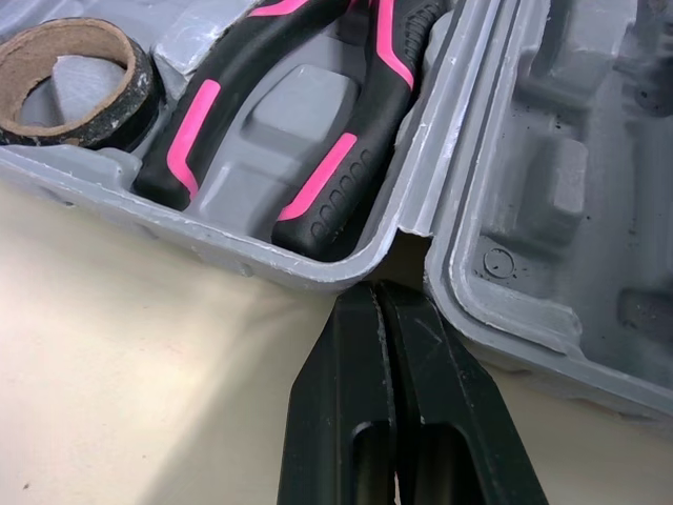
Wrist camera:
### Determine the distance from pixel (x=79, y=324) to pixel (x=369, y=269). (in inches) Round it.
around 3 inches

### Can you see whether pixel (x=129, y=48) or pixel (x=369, y=269) is farther from the camera?
pixel (x=129, y=48)

### So how far away from us is pixel (x=138, y=413) in this picture (inches)? Round it.
around 3 inches

### please estimate depth for pixel (x=79, y=324)
(in inches) Round it.
around 4 inches

### I'd like the distance from the camera to pixel (x=486, y=114). (in inches) Round it.
around 4 inches

